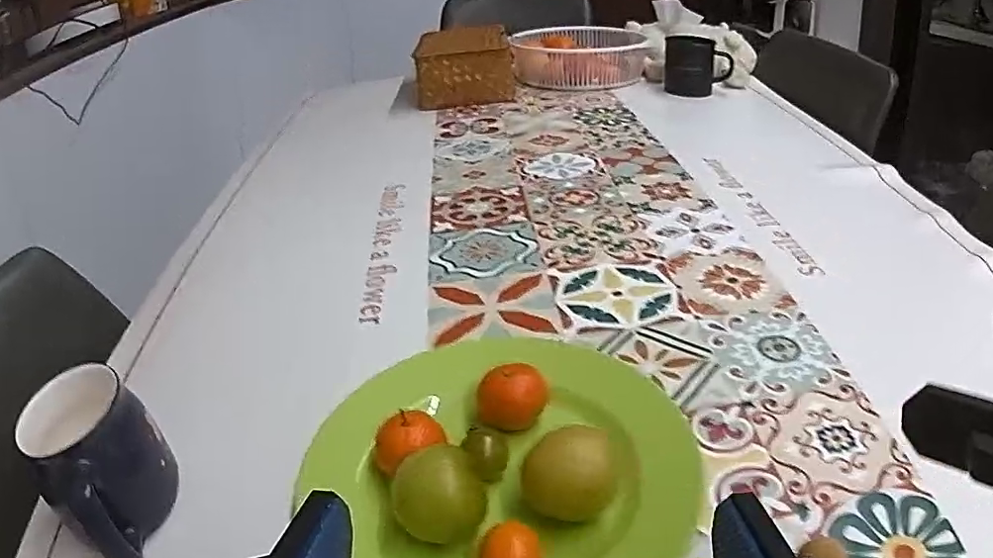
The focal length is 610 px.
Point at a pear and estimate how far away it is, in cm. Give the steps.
Pixel: (569, 473)
Opposite edges: (520, 473), (620, 473)
Apparent size = 620 - 520 = 100 px
Actual size ≈ 4.8 cm
Distance = focal length × actual size / apparent size = 610 × 4.8 / 100 = 29.3 cm
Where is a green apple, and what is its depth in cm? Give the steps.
Pixel: (441, 493)
Opposite edges: (410, 454), (465, 541)
Apparent size = √((465 - 410)² + (541 - 454)²) = 103 px
Actual size ≈ 5.0 cm
Distance = focal length × actual size / apparent size = 610 × 5.0 / 103 = 29.6 cm
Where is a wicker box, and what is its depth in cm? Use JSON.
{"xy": [465, 67], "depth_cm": 88.6}
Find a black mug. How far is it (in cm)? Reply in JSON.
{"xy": [693, 65], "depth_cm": 89.7}
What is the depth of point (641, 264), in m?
0.510
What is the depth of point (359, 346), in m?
0.442
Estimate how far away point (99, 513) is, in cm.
24.9
